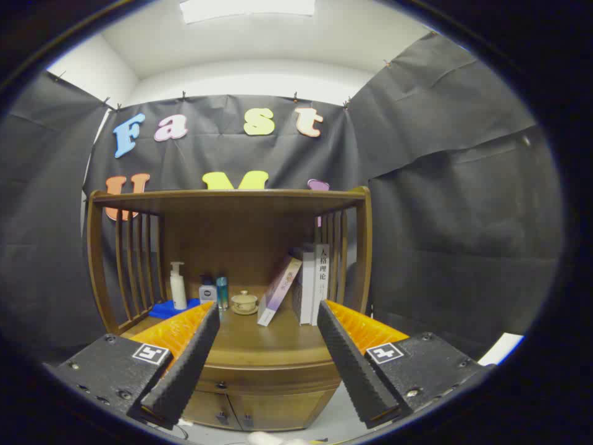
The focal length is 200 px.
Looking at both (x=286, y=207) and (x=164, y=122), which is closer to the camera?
(x=286, y=207)

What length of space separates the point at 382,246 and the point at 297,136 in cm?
85.6

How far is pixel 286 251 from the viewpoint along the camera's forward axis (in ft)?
2.102

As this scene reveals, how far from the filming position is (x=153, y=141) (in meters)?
0.854

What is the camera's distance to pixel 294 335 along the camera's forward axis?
428 mm

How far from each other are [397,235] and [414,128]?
0.583 m

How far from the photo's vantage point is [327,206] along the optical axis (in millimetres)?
432

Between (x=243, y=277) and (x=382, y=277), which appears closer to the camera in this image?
(x=243, y=277)

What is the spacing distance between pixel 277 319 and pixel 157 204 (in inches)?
18.97

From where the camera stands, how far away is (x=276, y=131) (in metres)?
1.084

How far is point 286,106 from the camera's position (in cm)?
113.0

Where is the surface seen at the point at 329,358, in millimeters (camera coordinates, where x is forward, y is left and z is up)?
(316, -83, -321)

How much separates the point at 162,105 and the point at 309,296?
4.989ft

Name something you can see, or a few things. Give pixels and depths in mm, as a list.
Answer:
- tabletop (264, 343): 381 mm

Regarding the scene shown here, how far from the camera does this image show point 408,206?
78.6cm

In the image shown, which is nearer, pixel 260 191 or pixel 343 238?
pixel 260 191

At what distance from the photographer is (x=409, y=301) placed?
0.706m

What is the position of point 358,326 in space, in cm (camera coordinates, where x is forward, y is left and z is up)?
(10.4, -4.2, -7.3)
